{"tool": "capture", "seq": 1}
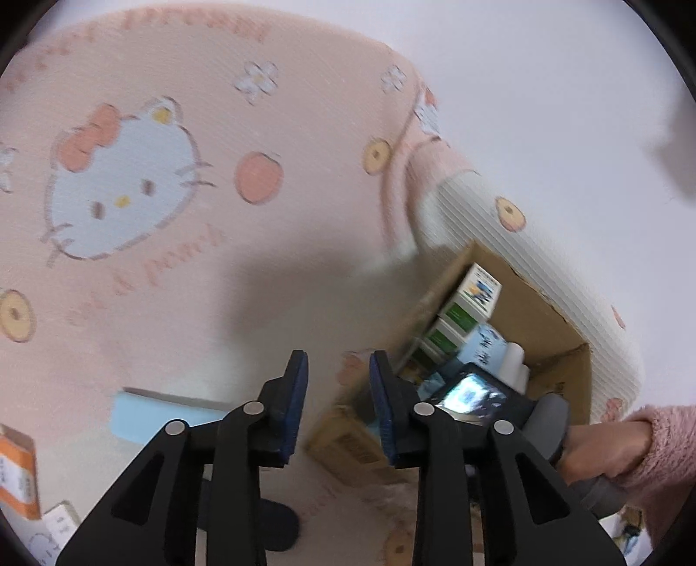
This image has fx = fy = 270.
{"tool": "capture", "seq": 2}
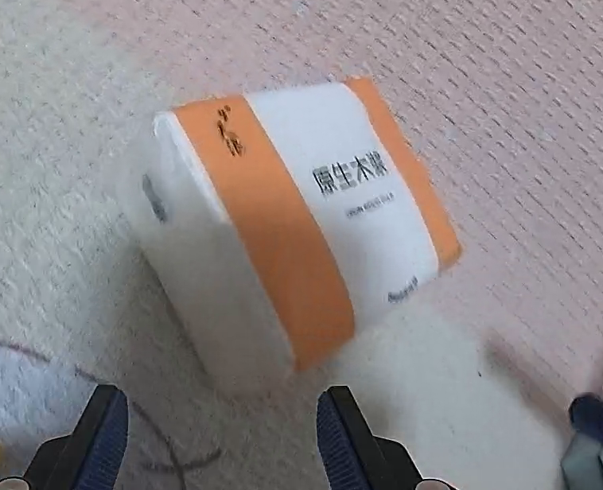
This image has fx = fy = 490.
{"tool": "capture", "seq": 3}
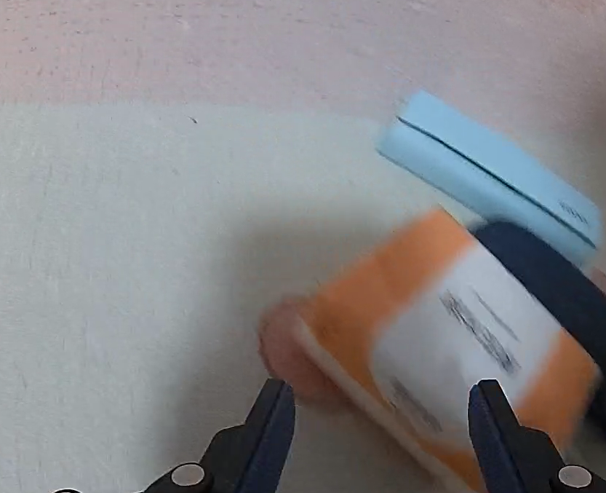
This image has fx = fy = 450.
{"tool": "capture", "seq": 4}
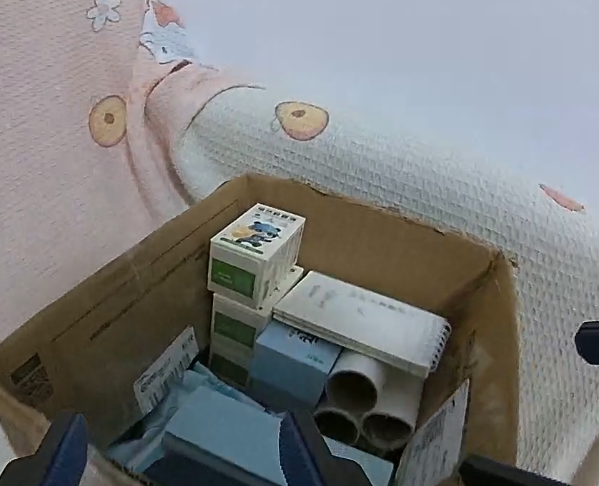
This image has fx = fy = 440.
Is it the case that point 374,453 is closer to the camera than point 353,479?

no

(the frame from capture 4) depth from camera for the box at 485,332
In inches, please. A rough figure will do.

11

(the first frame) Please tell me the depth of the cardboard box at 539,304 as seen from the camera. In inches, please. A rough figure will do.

12

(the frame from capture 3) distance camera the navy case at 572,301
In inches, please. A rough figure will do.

8

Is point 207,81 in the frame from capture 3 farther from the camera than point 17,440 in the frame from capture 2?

yes

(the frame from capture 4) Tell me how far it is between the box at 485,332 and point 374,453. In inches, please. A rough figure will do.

5

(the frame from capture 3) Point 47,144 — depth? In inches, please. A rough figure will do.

8

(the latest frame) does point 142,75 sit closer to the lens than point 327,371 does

no

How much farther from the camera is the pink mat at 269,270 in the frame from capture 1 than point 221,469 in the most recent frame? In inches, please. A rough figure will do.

4

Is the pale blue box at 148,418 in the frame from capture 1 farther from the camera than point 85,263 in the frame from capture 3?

yes

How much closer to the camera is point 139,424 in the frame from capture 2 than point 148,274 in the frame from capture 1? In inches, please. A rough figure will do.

4

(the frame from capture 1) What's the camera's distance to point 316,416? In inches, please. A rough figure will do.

12

